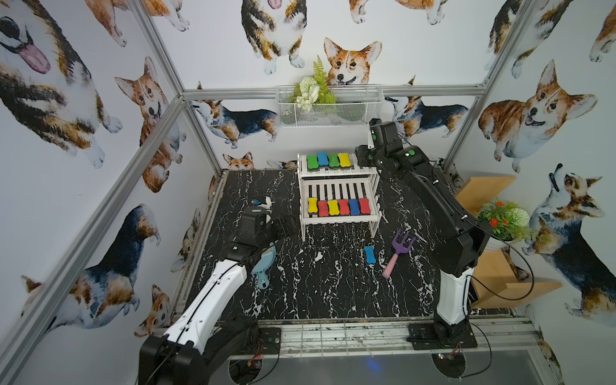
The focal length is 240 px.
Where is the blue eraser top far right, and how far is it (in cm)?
(370, 258), 91.4 cm
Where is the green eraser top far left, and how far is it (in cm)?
(312, 163), 86.9 cm
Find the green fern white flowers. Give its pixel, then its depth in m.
(309, 89), 0.814 m
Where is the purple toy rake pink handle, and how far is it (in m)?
(404, 246), 0.959 m
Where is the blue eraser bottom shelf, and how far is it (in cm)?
(354, 209), 89.6 cm
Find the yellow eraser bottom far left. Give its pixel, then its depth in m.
(312, 201), 0.931 m
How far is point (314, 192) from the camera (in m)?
0.977
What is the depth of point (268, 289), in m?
0.857
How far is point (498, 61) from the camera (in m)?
0.866
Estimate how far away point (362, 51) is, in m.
0.859
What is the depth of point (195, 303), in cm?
46.0
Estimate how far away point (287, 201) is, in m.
1.113
